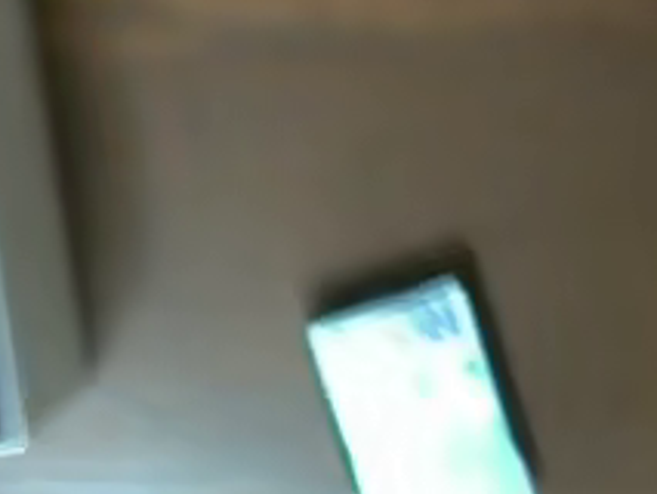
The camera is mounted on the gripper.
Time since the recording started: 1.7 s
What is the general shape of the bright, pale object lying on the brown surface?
It looks roughly rectangular.
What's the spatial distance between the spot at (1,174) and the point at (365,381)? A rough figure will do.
Somewhere around 131 millimeters.
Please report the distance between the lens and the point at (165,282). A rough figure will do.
Estimated at 354 millimeters.
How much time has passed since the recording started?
1.7 s
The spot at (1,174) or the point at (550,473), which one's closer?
It looks like the spot at (1,174) is nearer.
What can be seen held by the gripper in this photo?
Nothing that can be seen
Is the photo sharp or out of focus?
Blurry and out of focus
